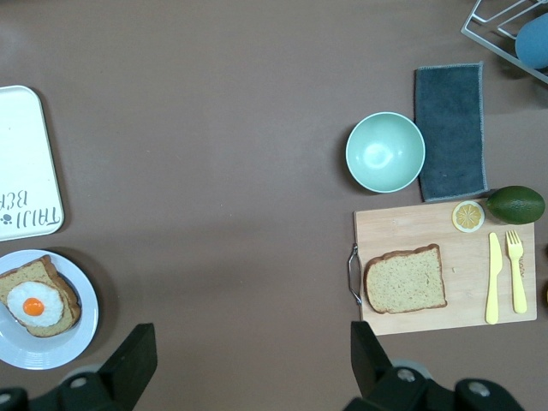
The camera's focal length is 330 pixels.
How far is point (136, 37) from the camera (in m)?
0.574
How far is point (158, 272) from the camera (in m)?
0.612
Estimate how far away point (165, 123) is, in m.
0.588
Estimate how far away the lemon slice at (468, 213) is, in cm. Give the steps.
True size ≈ 5.8 cm
Endpoints: (468, 200), (468, 232)
Apparent size = 232 - 200 = 32 px
Depth = focal length * true size / apparent size = 330 * 5.8 / 32 = 59.8 cm
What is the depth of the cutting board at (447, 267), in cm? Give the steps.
True size ≈ 23.5 cm
Endpoints: (442, 202), (452, 327)
Apparent size = sqrt((452 - 442)^2 + (327 - 202)^2) = 125 px
Depth = focal length * true size / apparent size = 330 * 23.5 / 125 = 62.0 cm
